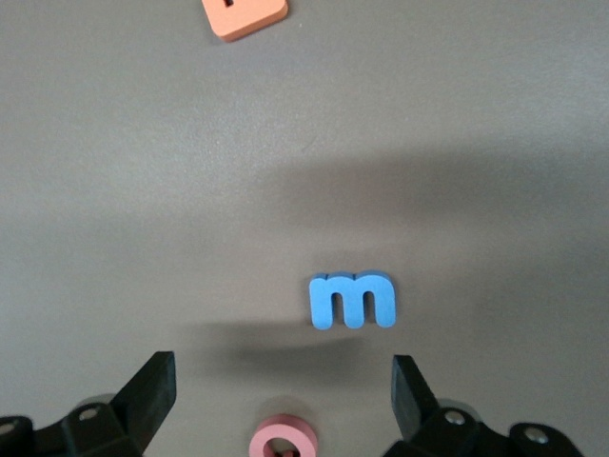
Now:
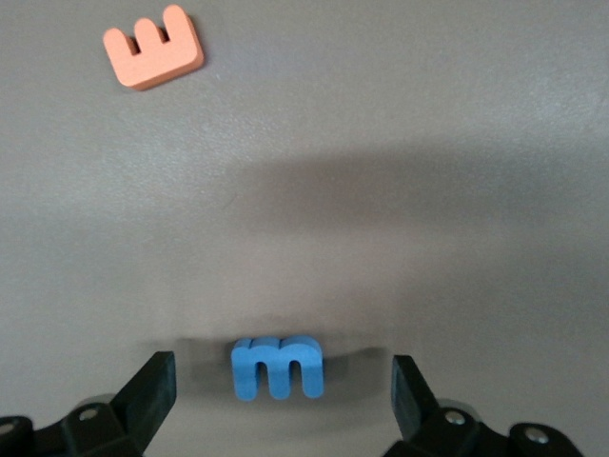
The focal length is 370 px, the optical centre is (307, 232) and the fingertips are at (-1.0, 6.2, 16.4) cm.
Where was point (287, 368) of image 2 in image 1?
[361, 298]
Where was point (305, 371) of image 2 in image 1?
[379, 302]
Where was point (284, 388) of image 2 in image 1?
[358, 318]
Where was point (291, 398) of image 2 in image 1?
[365, 327]
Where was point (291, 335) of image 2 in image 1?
[363, 270]
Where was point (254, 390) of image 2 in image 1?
[330, 320]
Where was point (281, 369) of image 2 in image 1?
[355, 299]
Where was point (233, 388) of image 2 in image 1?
[311, 320]
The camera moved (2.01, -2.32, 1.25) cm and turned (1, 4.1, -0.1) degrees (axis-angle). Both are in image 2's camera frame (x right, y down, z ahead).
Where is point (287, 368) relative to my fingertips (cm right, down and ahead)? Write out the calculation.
Same point in image 1: (361, 298)
Lens distortion: small
With the camera's turn undone = (361, 298) rotated by (-1, -4.1, 0.1) degrees = (334, 304)
Shift in y = 304 - 368 = -64 px
Pixels from centre = 304 - 232 = 72 px
Depth = (focal length × move down - pixels from centre × move ahead) / shift = (370 × (-2.32) - 72 × 1.25) / (-64) = (-858.4 - 90) / (-64) = -948.4 / (-64) = 14.8 cm
Right of the camera = (x - centre x) × depth / focal length = (287 - 307) × 14.8 / 370 = -0.8 cm
Down from the camera = (y - centre y) × depth / focal length = (368 - 232) × 14.8 / 370 = 5.4 cm
Offset = (right, down, depth) - fingertips = (-0.8, 5.4, 14.8) - (-1.0, 6.2, 16.4) = (0.2, -0.8, -1.6) cm
Between the fingers? yes
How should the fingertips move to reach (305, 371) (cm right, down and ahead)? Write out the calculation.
Same point in image 1: (379, 302)
Lens distortion: small
With the camera's turn undone = (379, 302) rotated by (-1, -4.1, 0.1) degrees = (352, 308)
Shift in y = 308 - 371 = -63 px
Pixels from centre = 308 - 232 = 76 px
Depth = (focal length × move down - pixels from centre × move ahead) / shift = (370 × (-2.32) - 76 × 1.25) / (-63) = (-858.4 - 95) / (-63) = -953.4 / (-63) = 15.1 cm
Right of the camera = (x - centre x) × depth / focal length = (305 - 307) × 15.1 / 370 = -0.1 cm
Down from the camera = (y - centre y) × depth / focal length = (371 - 232) × 15.1 / 370 = 5.7 cm
Offset = (right, down, depth) - fingertips = (-0.1, 5.7, 15.1) - (-1.0, 6.2, 16.4) = (0.9, -0.5, -1.3) cm
Between the fingers? yes
